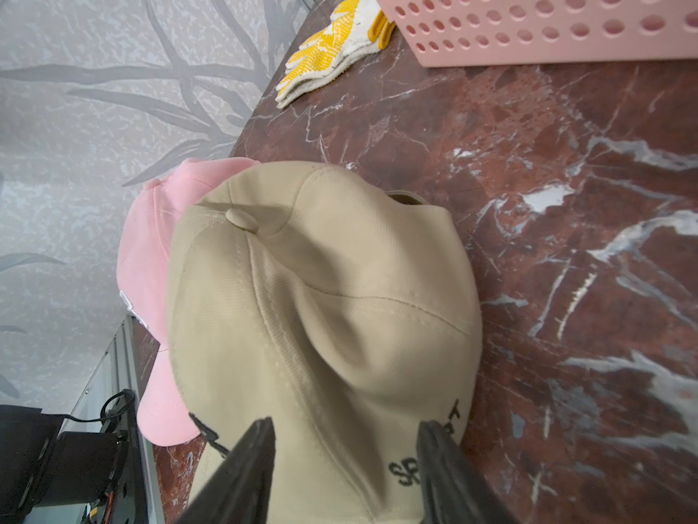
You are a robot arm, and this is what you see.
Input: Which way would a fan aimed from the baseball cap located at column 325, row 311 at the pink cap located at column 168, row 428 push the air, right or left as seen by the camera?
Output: left
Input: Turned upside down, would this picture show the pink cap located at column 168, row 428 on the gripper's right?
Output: yes
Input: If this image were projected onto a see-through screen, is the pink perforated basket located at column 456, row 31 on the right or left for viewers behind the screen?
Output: left
